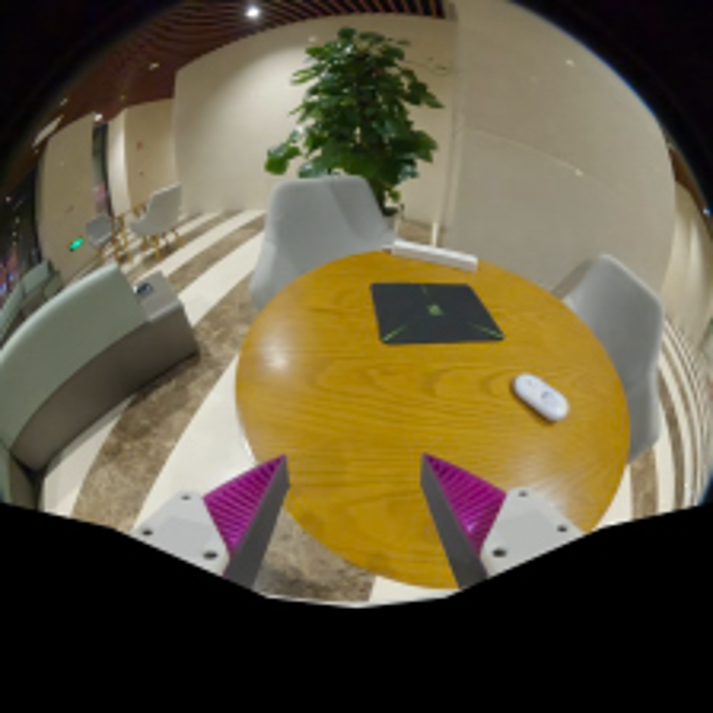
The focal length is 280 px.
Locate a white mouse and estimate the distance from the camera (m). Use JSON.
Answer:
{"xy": [542, 396], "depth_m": 0.363}

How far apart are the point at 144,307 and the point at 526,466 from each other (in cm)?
166.0

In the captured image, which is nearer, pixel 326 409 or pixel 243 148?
pixel 326 409

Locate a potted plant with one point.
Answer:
[358,112]

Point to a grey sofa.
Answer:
(90, 335)

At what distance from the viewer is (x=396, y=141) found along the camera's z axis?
4.077ft

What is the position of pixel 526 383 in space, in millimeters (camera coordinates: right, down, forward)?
(270, 44, 383)

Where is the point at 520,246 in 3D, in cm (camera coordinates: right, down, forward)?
(71.6, -47.7, 99.9)

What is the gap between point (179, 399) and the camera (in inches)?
50.47

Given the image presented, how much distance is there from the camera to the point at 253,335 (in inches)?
18.90

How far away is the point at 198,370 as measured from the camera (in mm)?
1444

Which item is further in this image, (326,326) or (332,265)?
(332,265)

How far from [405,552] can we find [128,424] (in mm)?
1597

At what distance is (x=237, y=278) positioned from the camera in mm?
2236

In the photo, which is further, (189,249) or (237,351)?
(189,249)

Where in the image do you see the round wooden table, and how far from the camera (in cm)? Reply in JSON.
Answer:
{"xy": [351, 415], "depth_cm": 36.8}

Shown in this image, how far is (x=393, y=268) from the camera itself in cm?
67.3

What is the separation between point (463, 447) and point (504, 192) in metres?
1.051

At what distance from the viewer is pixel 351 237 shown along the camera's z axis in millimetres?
1249

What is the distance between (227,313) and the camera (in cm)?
185.8

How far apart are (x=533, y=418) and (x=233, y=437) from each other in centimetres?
118.8
